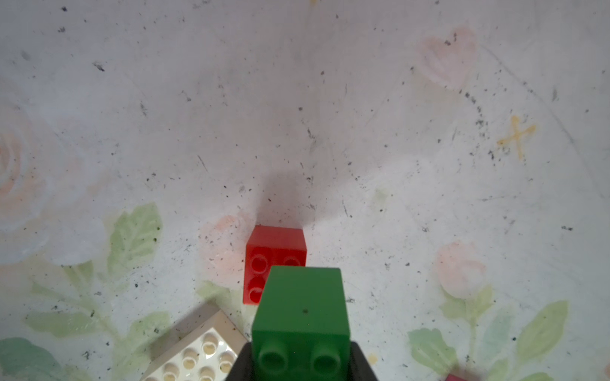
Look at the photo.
Ranking the small red brick at (275, 247) and the spot at (293, 209) by distance from the camera, which comes out farther?
The spot at (293, 209)
Depth reading at the dark green brick at (301, 326)? I need it in millimetres. A rough figure will do.
79 mm
Please tell me the depth of the spot at (542, 50) as seen from the camera. I need it in millimetres. A rough figure will do.
163 mm
Tell me the distance from the viewpoint to the spot at (140, 250). I need it in millimetres. A rough figure will do.
161 mm
